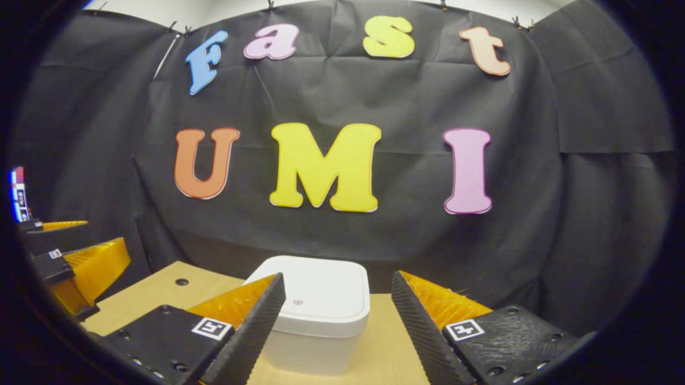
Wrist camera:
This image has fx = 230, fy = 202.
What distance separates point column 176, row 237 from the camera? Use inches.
28.8

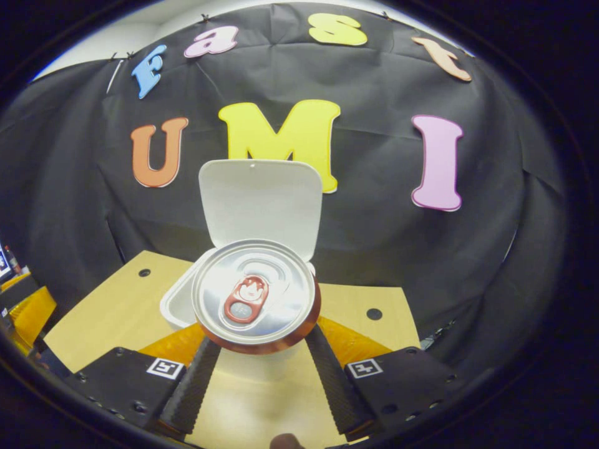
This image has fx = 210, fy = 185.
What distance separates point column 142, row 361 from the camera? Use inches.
1.9

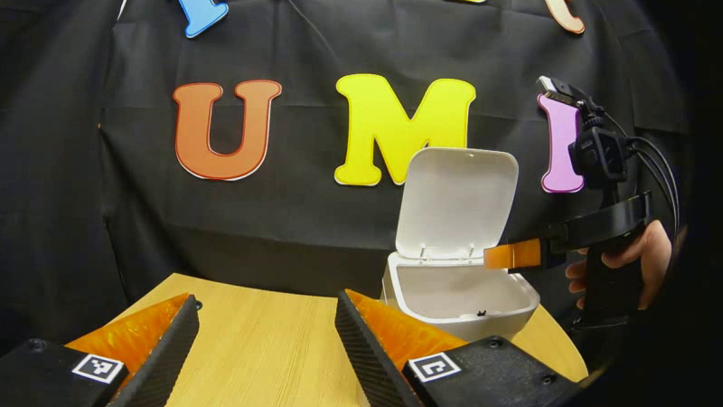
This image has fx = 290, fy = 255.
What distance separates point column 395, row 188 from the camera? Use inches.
26.7

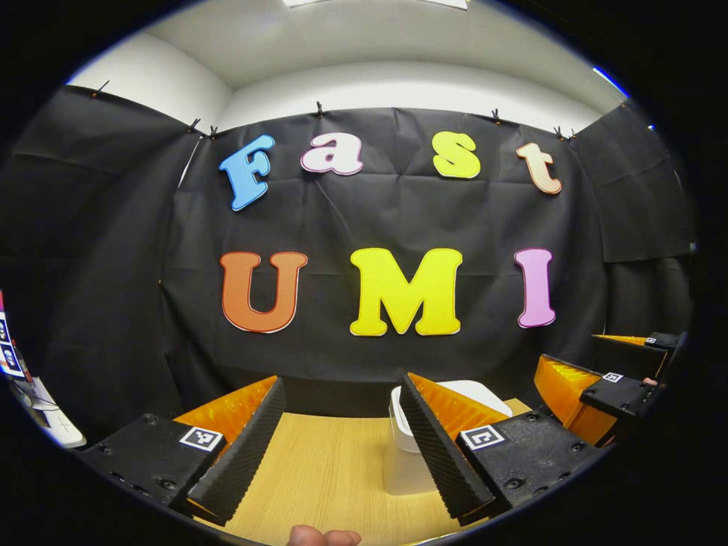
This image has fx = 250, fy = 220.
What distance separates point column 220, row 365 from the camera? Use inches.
24.6

